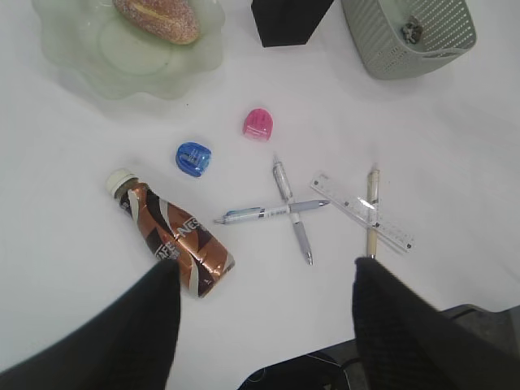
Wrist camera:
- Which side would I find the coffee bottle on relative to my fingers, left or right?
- left
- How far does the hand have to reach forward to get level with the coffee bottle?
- 0.26m
